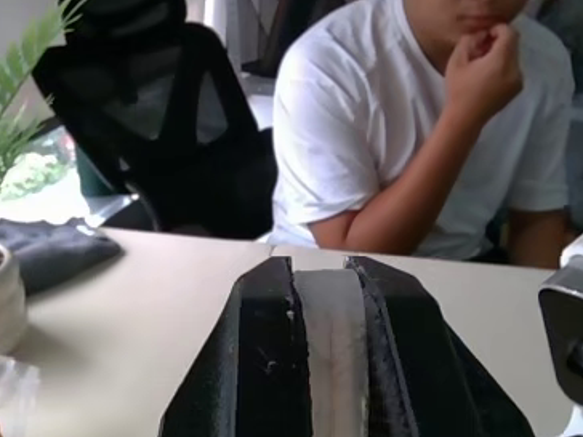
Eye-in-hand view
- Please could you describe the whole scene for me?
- Someone in a white T-shirt sits behind a pale table with one hand raised to their chin, beside a black office chair. Some leafy greenery is at the left, and a dark cloth-like item and part of a pale rounded object rest on the table. The dark jaws of a gripper reach in from the bottom of the view.
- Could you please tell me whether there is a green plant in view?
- Yes, green leaves can be seen at the left edge of the photo.
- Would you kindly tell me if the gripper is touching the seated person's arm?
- No, it isn't.
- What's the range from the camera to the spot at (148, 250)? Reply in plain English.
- The depth is 66.1 centimetres.
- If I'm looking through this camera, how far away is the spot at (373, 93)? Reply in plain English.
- 85.9 centimetres, roughly.
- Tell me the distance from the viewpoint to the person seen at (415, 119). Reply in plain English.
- Roughly 87.9 centimetres.
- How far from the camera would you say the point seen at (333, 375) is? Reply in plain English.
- Close to 8.1 centimetres.
